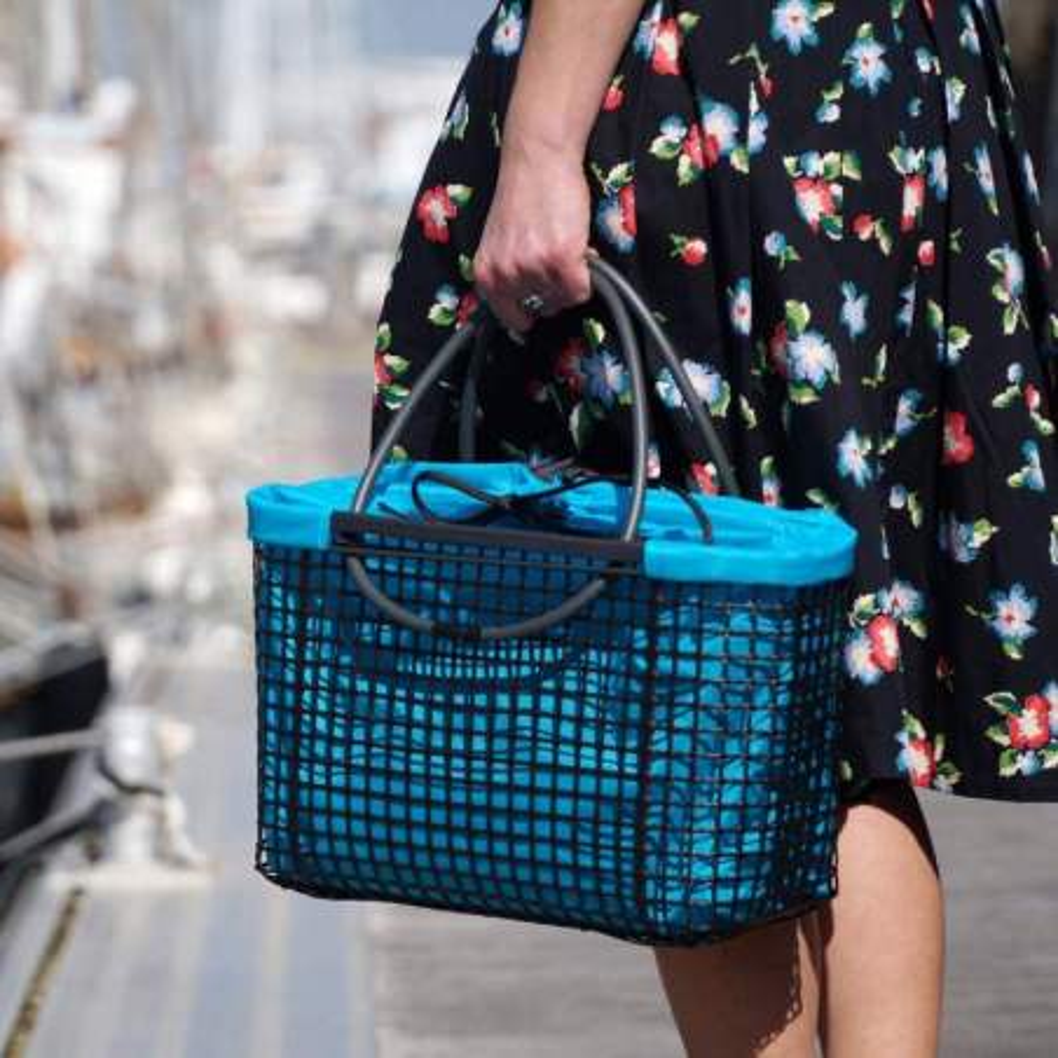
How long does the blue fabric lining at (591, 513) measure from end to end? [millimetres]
339 mm
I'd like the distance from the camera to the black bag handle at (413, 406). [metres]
2.035 m
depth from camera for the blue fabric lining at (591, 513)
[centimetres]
202.7 cm
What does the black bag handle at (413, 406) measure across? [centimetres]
15.1 cm
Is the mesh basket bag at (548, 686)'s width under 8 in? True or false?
False
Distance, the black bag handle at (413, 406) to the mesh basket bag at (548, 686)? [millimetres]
213 mm
